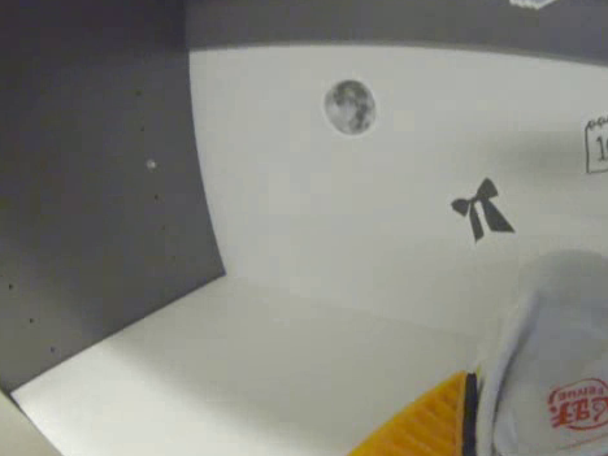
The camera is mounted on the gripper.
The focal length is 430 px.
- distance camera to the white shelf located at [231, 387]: 27.5 cm.
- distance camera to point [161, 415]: 24.0 cm.
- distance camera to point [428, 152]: 24.5 cm.
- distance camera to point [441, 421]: 10.7 cm.
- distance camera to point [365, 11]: 22.1 cm.
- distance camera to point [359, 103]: 25.4 cm.
